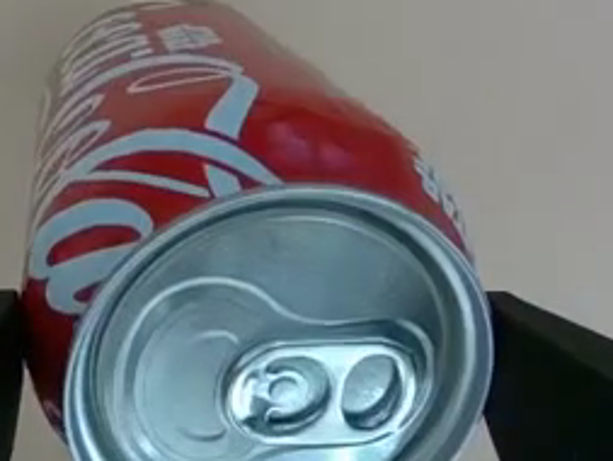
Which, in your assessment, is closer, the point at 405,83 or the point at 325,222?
the point at 325,222

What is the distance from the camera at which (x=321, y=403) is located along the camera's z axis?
99 millimetres

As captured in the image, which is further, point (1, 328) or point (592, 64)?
point (592, 64)

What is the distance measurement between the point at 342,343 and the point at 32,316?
0.126ft

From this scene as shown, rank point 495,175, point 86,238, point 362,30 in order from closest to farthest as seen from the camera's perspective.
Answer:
point 86,238 → point 362,30 → point 495,175

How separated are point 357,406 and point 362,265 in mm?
19

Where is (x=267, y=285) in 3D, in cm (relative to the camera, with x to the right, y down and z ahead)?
(-0.5, 0.6, 9.1)

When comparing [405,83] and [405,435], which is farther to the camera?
[405,83]

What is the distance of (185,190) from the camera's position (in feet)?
0.281

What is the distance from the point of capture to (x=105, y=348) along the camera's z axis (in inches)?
3.40

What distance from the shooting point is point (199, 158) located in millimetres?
88

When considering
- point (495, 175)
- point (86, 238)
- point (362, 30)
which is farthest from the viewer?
point (495, 175)

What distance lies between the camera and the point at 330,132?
9.5 centimetres

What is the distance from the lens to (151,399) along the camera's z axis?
0.299 feet

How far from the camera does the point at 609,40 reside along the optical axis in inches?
11.57

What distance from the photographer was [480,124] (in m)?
0.282

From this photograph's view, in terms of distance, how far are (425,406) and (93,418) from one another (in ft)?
0.136

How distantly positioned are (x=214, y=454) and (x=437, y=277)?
3.4 centimetres

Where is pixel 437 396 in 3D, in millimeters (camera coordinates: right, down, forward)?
(16, 21, 103)

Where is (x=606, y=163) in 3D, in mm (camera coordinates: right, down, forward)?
(111, -26, 316)

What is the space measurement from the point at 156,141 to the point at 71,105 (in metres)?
0.030

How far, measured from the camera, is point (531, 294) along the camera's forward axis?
32.5cm

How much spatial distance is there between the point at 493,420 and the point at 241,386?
0.035 meters
